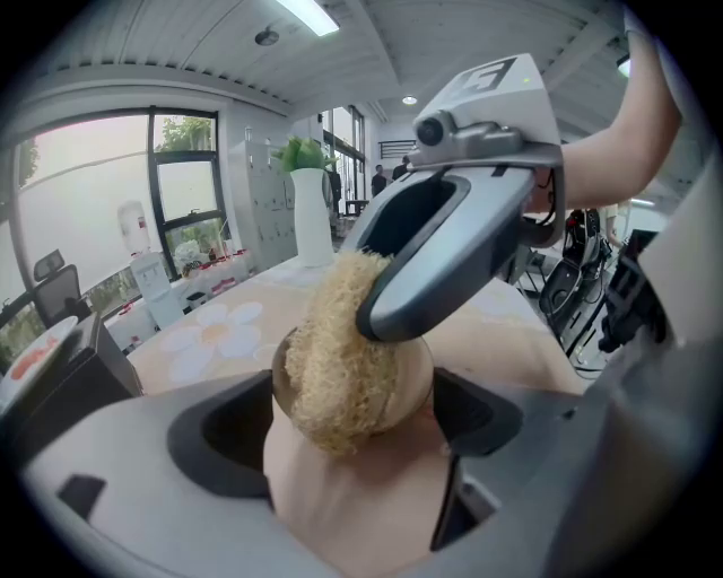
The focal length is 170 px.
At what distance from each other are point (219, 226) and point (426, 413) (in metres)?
3.016

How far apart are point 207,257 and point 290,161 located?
239.0cm

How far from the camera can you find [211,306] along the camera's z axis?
260mm

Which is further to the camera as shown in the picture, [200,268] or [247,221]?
[247,221]

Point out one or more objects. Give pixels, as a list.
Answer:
- straw-coloured loofah scrubber [336,365]
- bowl [415,388]

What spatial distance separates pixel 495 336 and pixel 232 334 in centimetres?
35.5

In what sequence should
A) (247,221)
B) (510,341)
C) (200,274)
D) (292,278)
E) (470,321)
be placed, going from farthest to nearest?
(247,221), (200,274), (292,278), (470,321), (510,341)

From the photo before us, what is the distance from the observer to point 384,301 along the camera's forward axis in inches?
2.57

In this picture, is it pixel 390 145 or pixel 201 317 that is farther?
pixel 390 145

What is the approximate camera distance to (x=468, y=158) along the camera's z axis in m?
0.083

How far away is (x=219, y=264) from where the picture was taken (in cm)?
173.7

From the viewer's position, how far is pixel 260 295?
0.298 metres

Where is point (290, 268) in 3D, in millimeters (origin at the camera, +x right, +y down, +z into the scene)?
(-173, -51, 416)

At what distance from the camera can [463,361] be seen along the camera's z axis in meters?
0.157

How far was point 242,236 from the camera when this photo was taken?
2046 millimetres

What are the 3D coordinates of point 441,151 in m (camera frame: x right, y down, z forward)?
(0.060, -0.100, 0.097)

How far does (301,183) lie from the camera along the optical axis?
1.111 ft

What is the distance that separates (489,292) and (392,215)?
292 millimetres
